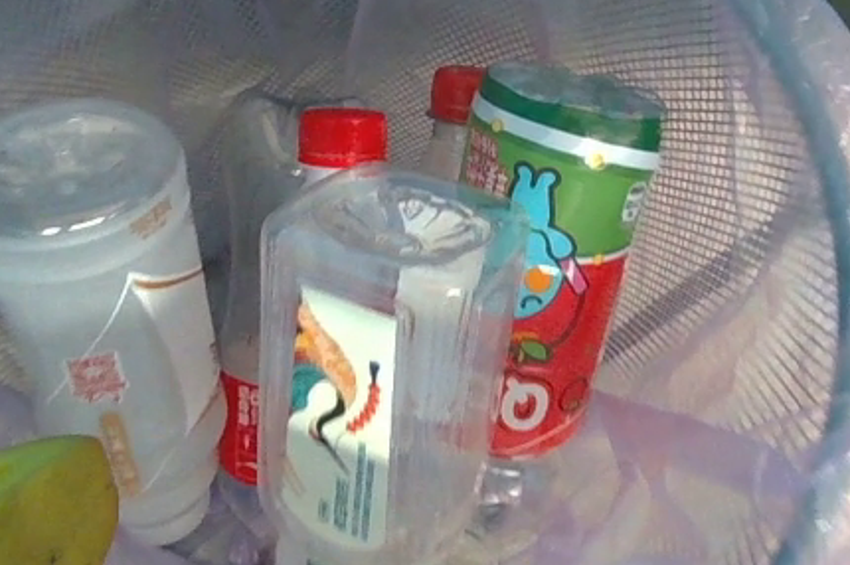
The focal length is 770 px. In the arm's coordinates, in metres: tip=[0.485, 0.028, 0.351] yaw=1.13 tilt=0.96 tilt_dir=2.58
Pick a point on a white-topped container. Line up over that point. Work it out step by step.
White-topped container: at (62, 202)
Going straight down, the gripper lands at: (411, 542)
Error right in the image ~ -0.104 m
Error up in the image ~ 0.084 m
Image right, in the arm's axes = (cos(yaw), sin(yaw)) = (cos(1.13), sin(1.13)) = (0.427, 0.904)
Image up, in the arm's axes = (-sin(yaw), cos(yaw)) = (-0.904, 0.427)
Move = error right * image right + error up * image up = -0.104 * (0.427, 0.904) + 0.084 * (-0.904, 0.427) = (-0.120, -0.058) m
Target = tip + move = (0.485, 0.028) + (-0.120, -0.058) = (0.365, -0.030) m
Distance to move = sqrt((-0.120)**2 + (-0.058)**2) = 0.133 m
Already lined up (within 0.02 m)? 0.133 >= 0.02, so no
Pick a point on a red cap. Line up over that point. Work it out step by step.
Red cap: at (339, 137)
Going straight down, the gripper lands at: (411, 542)
Error right in the image ~ -0.031 m
Error up in the image ~ 0.122 m
Image right, in the arm's axes = (cos(yaw), sin(yaw)) = (cos(1.13), sin(1.13)) = (0.427, 0.904)
Image up, in the arm's axes = (-sin(yaw), cos(yaw)) = (-0.904, 0.427)
Move = error right * image right + error up * image up = -0.031 * (0.427, 0.904) + 0.122 * (-0.904, 0.427) = (-0.124, 0.024) m
Target = tip + move = (0.485, 0.028) + (-0.124, 0.024) = (0.361, 0.052) m
Distance to move = sqrt((-0.124)**2 + 0.024**2) = 0.126 m
Already lined up (within 0.02 m)? 0.126 >= 0.02, so no
